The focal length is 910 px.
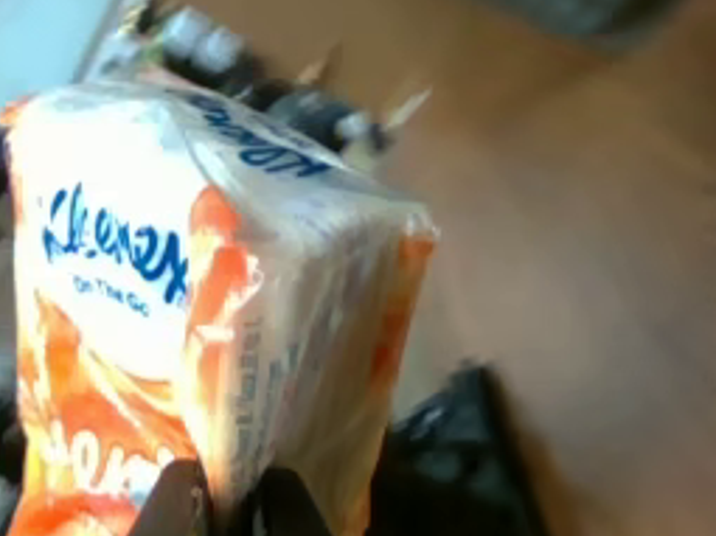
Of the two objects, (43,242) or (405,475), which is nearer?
(43,242)

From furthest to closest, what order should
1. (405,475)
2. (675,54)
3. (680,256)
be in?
(675,54) → (680,256) → (405,475)

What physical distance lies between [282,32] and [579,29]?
37.9 cm

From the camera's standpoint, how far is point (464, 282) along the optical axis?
74.5 centimetres

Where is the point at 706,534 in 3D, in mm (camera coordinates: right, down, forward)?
(159, 122, 458)

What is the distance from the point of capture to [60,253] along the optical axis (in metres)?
0.111

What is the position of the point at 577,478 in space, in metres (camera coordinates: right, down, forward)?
(0.121, 0.117, 0.546)

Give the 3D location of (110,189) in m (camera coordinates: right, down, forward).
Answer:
(-0.028, -0.009, 0.102)

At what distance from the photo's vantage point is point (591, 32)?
0.645 metres

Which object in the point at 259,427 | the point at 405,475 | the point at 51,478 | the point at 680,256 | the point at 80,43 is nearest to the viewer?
the point at 259,427

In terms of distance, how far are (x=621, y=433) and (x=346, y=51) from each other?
0.554 metres

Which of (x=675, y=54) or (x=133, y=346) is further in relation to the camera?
(x=675, y=54)

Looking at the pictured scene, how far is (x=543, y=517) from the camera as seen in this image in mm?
556

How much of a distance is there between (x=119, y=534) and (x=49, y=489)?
0.014 metres

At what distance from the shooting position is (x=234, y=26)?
0.917 meters

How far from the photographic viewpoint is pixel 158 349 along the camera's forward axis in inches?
4.06

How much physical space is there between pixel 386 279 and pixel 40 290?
0.045 m

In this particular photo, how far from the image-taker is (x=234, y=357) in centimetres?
9.1

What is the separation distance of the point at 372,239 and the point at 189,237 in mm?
20

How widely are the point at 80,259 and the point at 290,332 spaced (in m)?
0.032

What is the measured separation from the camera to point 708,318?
0.508 metres

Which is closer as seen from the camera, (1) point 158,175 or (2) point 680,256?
(1) point 158,175

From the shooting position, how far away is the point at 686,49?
0.615 metres
